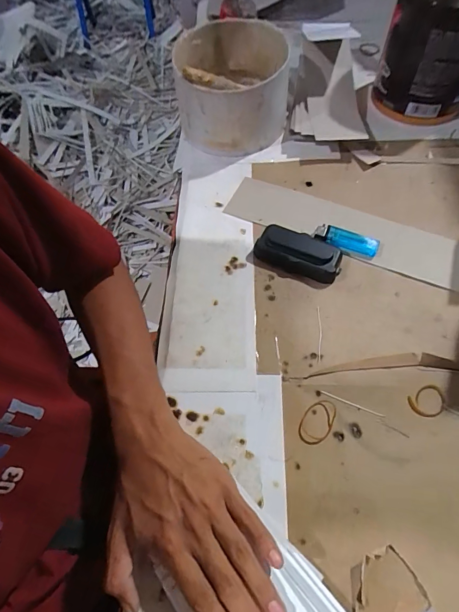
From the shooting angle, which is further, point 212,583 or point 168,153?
point 168,153

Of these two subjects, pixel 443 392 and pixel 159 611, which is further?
pixel 443 392

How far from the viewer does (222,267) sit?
1.522ft

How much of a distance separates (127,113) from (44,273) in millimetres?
1470

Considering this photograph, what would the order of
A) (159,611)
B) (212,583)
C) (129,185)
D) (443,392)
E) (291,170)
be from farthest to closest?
1. (129,185)
2. (291,170)
3. (443,392)
4. (159,611)
5. (212,583)

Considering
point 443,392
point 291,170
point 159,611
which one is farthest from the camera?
point 291,170

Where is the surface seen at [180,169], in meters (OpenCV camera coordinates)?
(-0.078, -0.215, 0.566)

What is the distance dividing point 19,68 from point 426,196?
5.809 ft

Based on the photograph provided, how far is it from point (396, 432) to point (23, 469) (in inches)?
13.37

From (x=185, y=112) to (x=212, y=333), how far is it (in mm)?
344

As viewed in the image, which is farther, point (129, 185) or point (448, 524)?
point (129, 185)

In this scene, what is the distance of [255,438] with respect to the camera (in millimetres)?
366

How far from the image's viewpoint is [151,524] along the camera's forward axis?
291 millimetres

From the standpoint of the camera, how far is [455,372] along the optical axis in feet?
1.251

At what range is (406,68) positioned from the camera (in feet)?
1.640

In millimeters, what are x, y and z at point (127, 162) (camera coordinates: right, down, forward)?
(-417, -586, 1467)

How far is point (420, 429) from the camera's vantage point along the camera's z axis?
36.1cm

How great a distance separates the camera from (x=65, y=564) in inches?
13.82

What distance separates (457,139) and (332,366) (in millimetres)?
435

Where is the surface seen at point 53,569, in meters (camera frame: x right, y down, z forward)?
(-0.168, 0.252, 0.343)

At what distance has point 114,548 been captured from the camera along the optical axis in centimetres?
30.1

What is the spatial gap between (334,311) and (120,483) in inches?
11.32

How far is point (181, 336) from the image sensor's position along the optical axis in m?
0.422
